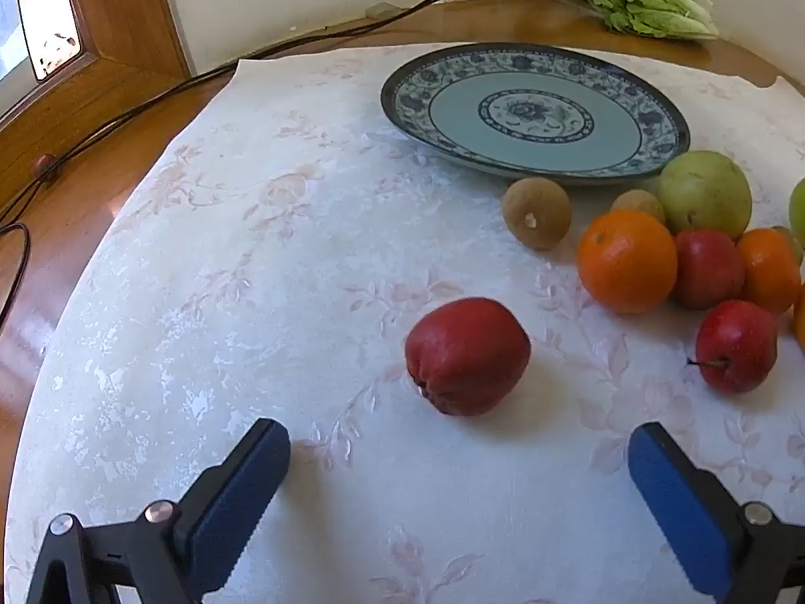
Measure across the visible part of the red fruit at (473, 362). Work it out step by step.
Actual size ≈ 2.9 cm
Endpoints: (437, 309), (500, 401)
Apparent size = √((500 − 437)² + (401 − 309)²) = 112 px
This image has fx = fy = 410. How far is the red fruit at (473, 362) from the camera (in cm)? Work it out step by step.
Distance = focal length × actual size / apparent size = 410 × 2.9 / 112 = 10.6 cm
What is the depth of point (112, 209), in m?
0.193
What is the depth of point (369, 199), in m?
0.174
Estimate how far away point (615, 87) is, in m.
0.232
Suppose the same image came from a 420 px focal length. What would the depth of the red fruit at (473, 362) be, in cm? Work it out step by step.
Distance = focal length × actual size / apparent size = 420 × 2.9 / 112 = 10.9 cm
